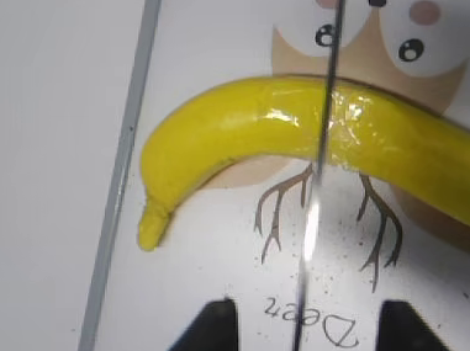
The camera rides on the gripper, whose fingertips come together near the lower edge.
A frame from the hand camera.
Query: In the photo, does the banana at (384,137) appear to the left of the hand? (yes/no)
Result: No.
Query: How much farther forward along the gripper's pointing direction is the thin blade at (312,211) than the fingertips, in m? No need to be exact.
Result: 0.15
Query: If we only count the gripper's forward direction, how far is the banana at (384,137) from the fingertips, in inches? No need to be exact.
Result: 5
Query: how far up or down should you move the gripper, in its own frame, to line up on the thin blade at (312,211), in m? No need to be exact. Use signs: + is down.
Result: 0.04
